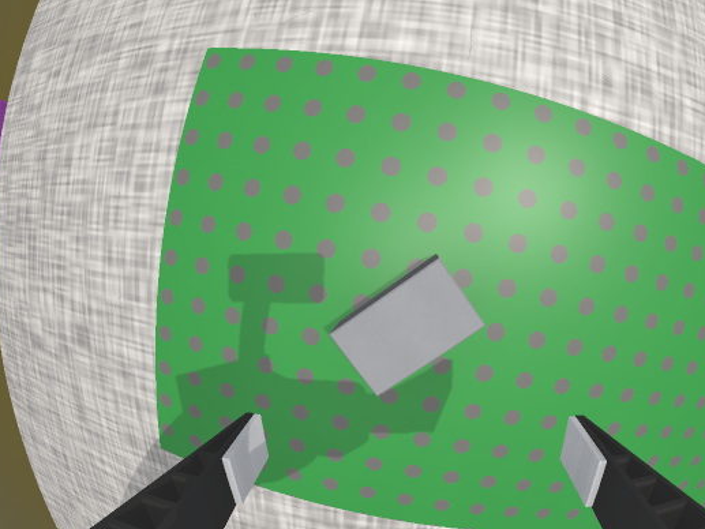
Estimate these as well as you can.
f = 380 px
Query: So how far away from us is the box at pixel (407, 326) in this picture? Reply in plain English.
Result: The camera is separated from the box at pixel (407, 326) by 18 cm.
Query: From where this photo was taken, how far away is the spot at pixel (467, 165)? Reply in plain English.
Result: As far as I can tell, the spot at pixel (467, 165) is 19 cm from the camera.
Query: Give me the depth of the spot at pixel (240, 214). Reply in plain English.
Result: From where the picture was taken, the spot at pixel (240, 214) is about 22 cm away.
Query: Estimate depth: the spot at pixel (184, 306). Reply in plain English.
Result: The distance between the lens and the spot at pixel (184, 306) is 23 cm.
